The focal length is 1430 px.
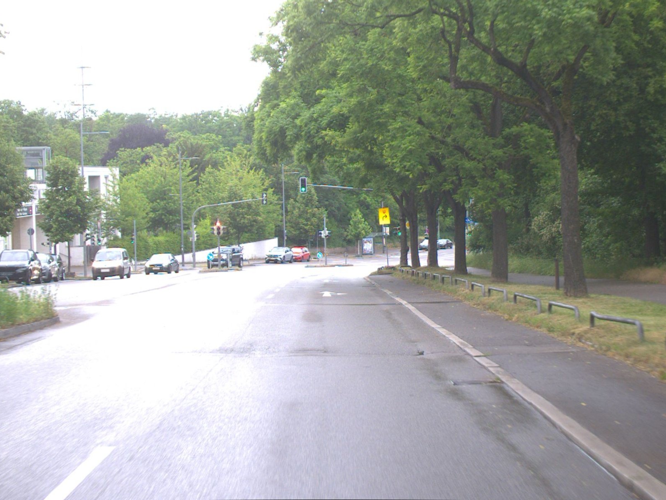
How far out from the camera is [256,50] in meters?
38.5

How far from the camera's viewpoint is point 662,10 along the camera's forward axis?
30.7 m

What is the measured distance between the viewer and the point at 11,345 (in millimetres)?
20599

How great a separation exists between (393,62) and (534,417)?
24.5m

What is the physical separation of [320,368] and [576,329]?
465cm

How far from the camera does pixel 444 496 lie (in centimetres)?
848

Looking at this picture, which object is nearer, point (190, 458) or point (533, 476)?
point (533, 476)

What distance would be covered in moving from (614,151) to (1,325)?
899 inches

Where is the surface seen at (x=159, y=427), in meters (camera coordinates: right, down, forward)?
(-1.36, 1.38, 11.15)

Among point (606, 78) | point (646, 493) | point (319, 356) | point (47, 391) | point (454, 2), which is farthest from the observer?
point (606, 78)

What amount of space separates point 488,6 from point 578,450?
17.3m

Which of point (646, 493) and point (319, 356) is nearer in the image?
point (646, 493)

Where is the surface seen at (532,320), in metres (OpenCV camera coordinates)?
(3.30, 1.16, 23.64)

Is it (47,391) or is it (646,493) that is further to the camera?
(47,391)

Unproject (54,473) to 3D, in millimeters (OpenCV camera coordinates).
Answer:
(-1810, 1439, 9259)

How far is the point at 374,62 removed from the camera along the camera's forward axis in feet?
118

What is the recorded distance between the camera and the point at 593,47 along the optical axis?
2652 centimetres

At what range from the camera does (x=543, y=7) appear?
924 inches

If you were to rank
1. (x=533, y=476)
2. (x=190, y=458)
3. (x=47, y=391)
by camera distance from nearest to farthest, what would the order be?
(x=533, y=476), (x=190, y=458), (x=47, y=391)

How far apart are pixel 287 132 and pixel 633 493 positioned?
3723 centimetres

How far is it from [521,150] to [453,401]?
24.5 metres

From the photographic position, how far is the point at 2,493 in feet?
27.6

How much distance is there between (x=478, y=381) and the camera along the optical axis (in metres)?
15.2
